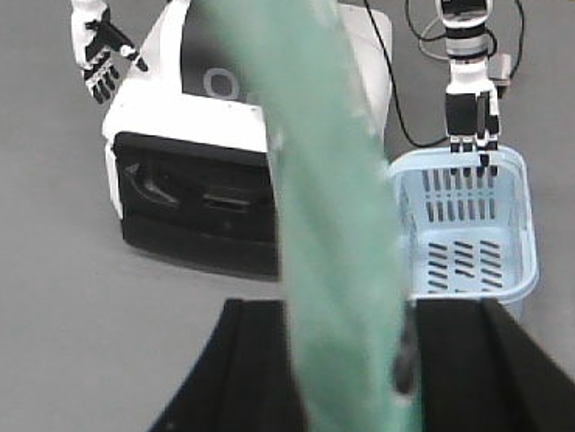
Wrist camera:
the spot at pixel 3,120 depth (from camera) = 67.0 inches
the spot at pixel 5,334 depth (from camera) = 53.0 inches
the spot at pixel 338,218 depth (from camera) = 2.9 inches
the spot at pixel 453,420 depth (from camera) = 3.6 inches
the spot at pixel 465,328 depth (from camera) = 4.2 inches
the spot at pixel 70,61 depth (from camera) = 73.7 inches
